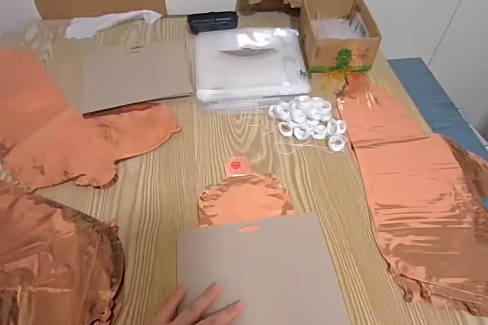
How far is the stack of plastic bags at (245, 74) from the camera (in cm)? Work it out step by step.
Opposite edges: (194, 68), (306, 68)
Actual size ≈ 21.9 cm
Size in the image = 306 − 194 = 112 px
Focal length ≈ 330 px
Distance from the camera = focal length × actual size ÷ size in the image = 330 × 21.9 ÷ 112 = 64.5 cm
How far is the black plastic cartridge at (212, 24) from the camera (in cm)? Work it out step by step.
Opposite edges: (188, 25), (238, 17)
Actual size ≈ 11.2 cm
Size in the image = √((238 − 188)² + (25 − 17)²) = 51 px
Distance from the camera = focal length × actual size ÷ size in the image = 330 × 11.2 ÷ 51 = 72.5 cm
